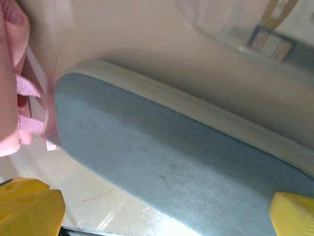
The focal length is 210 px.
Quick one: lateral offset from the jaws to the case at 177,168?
0.005 metres to the right
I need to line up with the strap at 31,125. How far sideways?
0.141 metres to the left
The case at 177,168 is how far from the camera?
0.110 metres
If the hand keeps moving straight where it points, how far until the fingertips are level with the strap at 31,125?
0.122 metres
